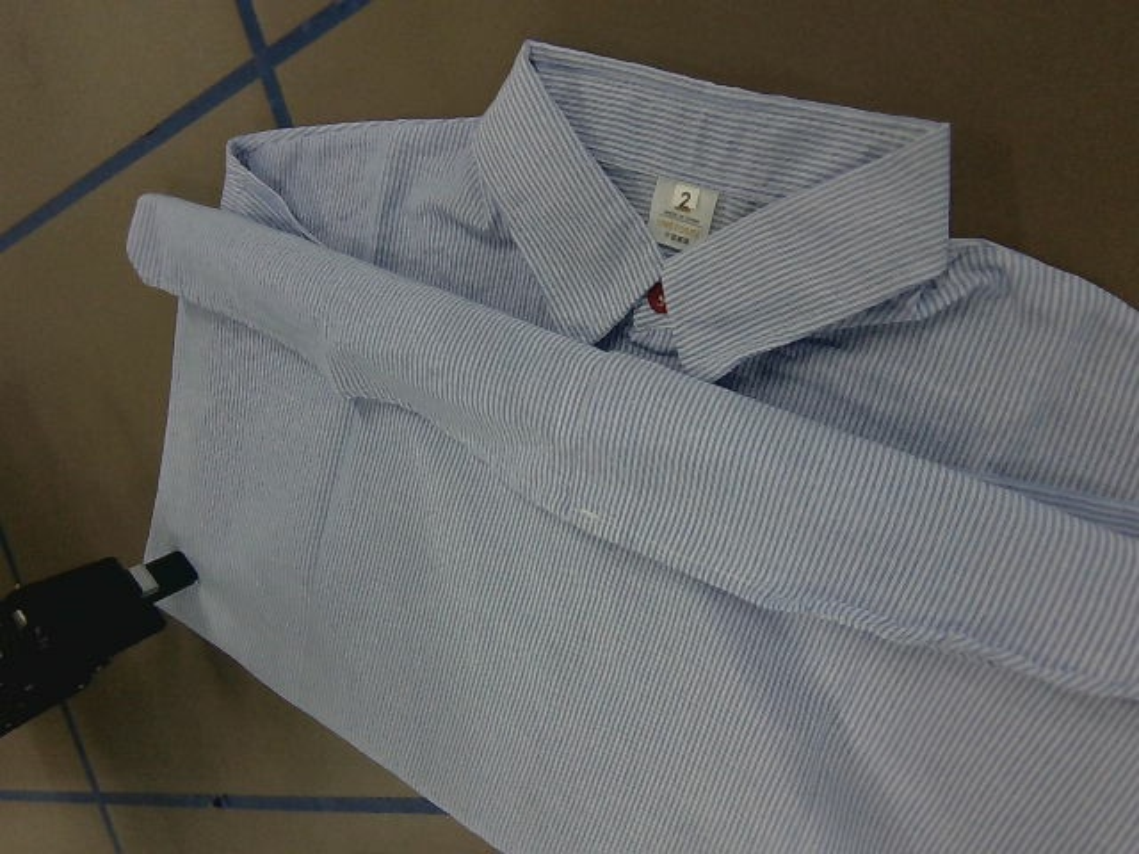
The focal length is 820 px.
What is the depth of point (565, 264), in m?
0.33
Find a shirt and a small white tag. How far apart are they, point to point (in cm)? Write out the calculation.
Shirt: pixel (741, 552), depth ~ 30.1 cm
Small white tag: pixel (682, 209), depth ~ 30.6 cm
Gap across the image ~ 12.9 cm
Depth gap = 30.6 - 30.1 = 0.5 cm
Distance = sqrt(gap across the image**2 + depth gap**2) = sqrt(12.9**2 + 0.5**2) = 12.9 cm
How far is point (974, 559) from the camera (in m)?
0.27
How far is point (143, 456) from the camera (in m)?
0.49
